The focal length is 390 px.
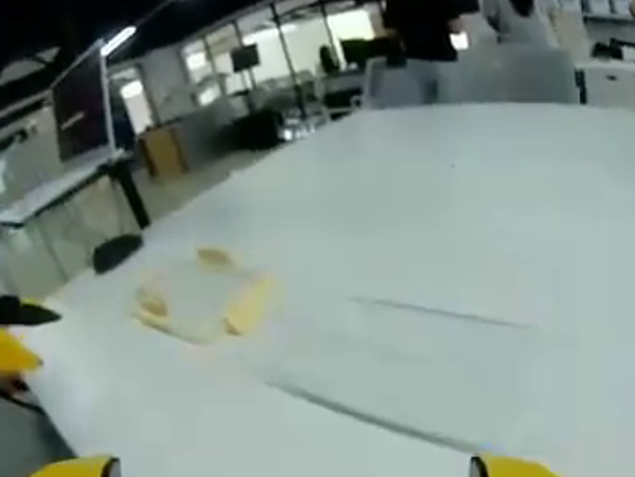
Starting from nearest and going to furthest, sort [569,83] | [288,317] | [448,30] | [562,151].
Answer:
[288,317]
[562,151]
[569,83]
[448,30]

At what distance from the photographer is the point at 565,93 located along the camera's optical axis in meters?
1.219

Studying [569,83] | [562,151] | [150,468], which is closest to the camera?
[150,468]

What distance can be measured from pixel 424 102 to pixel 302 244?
2367mm

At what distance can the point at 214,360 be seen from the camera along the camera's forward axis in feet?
1.024

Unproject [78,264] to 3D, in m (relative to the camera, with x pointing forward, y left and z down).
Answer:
(0.929, 0.657, 0.058)

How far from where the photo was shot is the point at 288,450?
0.716 ft

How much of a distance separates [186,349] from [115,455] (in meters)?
0.125

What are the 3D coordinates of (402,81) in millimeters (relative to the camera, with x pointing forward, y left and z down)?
(2560, -603, -1110)

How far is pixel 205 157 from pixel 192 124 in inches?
19.03

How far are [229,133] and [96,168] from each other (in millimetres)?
4706

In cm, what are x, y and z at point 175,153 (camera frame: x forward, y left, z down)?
(469.3, 179.1, -111.6)

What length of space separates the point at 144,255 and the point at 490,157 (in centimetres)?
59.6

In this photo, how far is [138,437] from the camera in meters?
0.245

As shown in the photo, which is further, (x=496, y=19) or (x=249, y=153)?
(x=249, y=153)

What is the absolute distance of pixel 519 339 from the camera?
253mm

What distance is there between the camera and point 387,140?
846 mm

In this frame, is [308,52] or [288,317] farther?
[308,52]

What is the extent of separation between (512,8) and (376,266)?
269.9cm

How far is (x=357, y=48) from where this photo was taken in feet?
14.913

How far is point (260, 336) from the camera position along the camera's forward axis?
33.0 centimetres

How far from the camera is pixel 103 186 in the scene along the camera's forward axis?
38.77 inches

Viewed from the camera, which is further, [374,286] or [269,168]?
[269,168]
